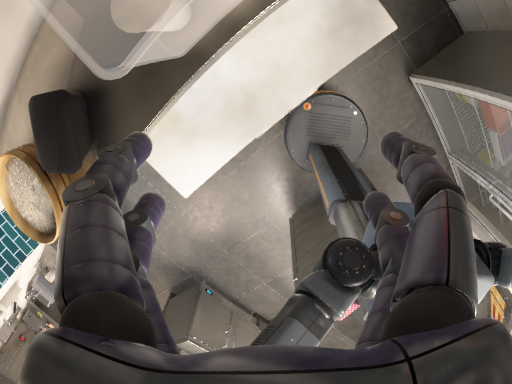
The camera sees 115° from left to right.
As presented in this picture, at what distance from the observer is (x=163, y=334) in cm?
8.1

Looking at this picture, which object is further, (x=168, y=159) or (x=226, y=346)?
(x=226, y=346)

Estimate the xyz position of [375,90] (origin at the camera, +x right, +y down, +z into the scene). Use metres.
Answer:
(0.913, -0.775, 1.687)

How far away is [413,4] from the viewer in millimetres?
1306

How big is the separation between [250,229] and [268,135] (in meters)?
0.915

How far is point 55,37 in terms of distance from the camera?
26.8cm

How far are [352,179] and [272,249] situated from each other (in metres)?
1.459

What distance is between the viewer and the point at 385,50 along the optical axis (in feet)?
5.013

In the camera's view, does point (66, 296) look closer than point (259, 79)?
Yes

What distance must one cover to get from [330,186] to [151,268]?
246.1 cm

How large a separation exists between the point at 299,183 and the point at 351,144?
602 mm

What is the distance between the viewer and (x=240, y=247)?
8.149 ft

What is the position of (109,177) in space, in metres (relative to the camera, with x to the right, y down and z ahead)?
(-0.060, -0.006, 0.092)

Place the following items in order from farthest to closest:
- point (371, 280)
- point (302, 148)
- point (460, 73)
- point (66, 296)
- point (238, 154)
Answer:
point (238, 154) → point (302, 148) → point (460, 73) → point (371, 280) → point (66, 296)

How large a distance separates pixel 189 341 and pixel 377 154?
7.430ft

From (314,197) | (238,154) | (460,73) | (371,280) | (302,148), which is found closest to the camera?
(371,280)

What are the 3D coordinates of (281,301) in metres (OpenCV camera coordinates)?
(0.308, 1.323, 2.867)

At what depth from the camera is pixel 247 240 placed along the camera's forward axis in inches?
95.84

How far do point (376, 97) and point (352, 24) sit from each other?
1050mm

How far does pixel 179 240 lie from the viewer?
8.207ft

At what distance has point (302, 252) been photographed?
1706 millimetres

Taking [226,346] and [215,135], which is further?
[226,346]

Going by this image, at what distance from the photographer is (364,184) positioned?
3.780ft
